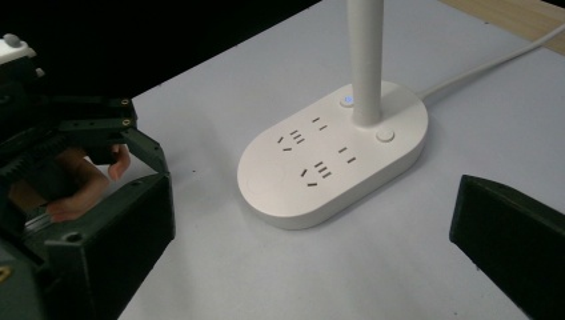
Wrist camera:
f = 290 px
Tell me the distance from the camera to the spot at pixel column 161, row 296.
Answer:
roughly 9.7 in
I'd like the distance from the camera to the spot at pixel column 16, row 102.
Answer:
roughly 7.4 in
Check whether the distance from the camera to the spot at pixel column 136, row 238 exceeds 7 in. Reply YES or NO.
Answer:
NO
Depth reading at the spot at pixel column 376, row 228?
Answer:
roughly 9.3 in
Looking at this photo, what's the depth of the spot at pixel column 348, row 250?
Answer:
roughly 9.1 in
